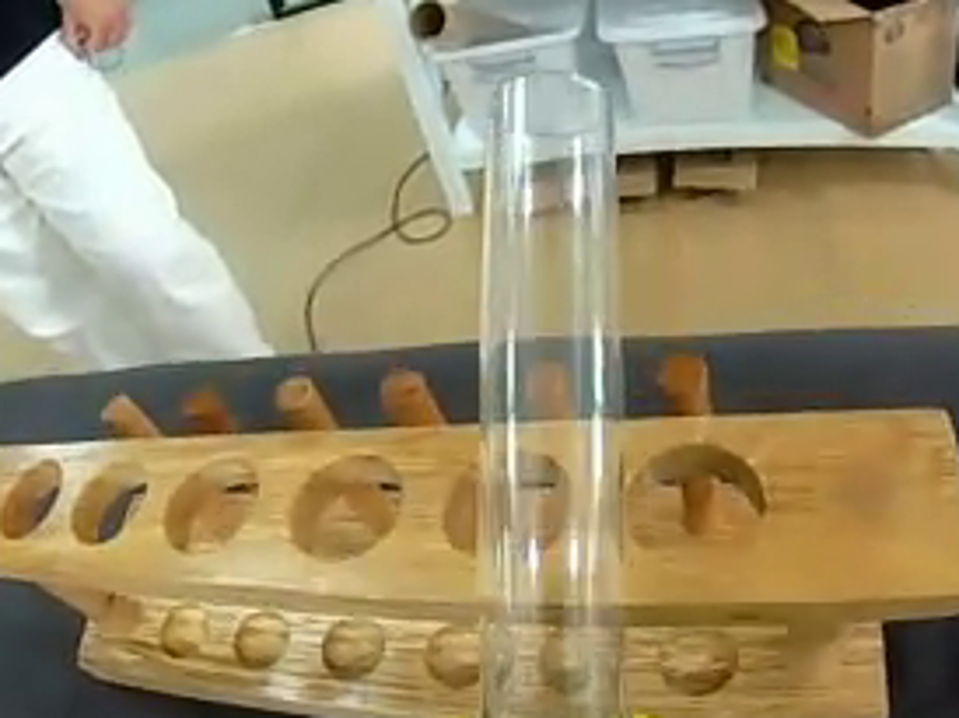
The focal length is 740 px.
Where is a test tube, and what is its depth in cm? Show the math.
Pixel: (554, 702)
Edge pixels: (484, 651), (621, 651)
Size in the image = 621 - 484 = 137 px
Physical size ≈ 1.9 cm
Depth = focal length × physical size / size in the image = 740 × 1.9 / 137 = 10.3 cm
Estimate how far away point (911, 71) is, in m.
1.163
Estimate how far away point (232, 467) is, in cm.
13.6
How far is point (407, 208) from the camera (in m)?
1.657
